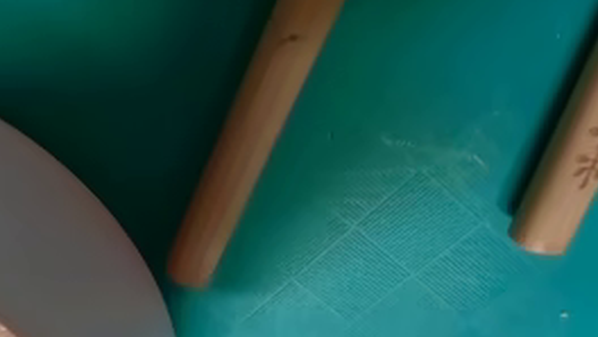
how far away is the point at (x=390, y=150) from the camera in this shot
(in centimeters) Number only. 10.3
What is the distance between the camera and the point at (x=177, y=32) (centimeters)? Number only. 9.5
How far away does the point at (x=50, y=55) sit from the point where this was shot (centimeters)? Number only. 9.6
